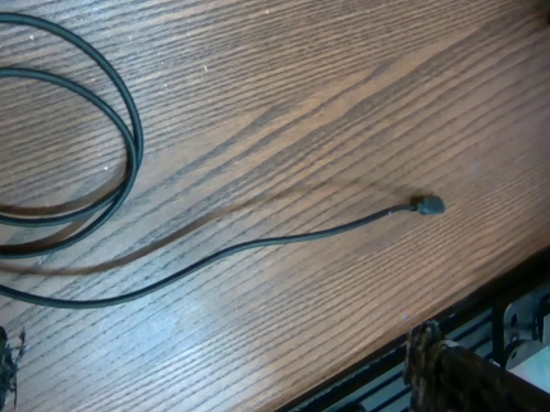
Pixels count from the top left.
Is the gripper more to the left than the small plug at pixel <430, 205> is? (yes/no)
yes

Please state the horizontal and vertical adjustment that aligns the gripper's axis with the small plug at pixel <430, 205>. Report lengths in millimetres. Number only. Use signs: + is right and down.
145, 52

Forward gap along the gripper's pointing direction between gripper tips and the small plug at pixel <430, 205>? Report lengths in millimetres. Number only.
180

